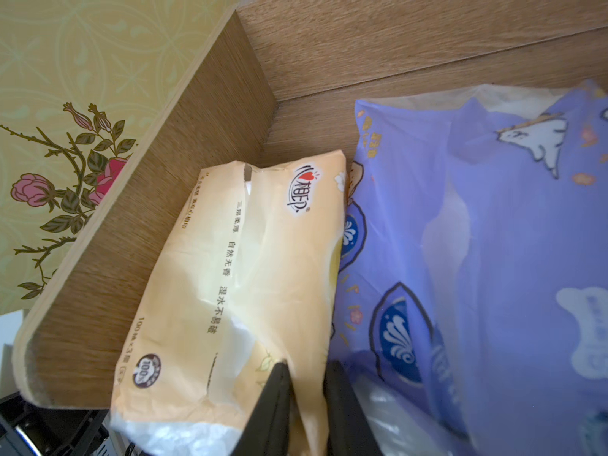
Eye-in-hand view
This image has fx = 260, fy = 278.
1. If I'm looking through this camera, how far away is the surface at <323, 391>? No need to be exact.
3 inches
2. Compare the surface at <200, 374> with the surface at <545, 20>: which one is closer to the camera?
The surface at <200, 374>
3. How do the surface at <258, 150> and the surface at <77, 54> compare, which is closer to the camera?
The surface at <258, 150>
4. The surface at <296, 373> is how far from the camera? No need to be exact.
3 inches
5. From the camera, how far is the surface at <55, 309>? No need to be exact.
4 inches
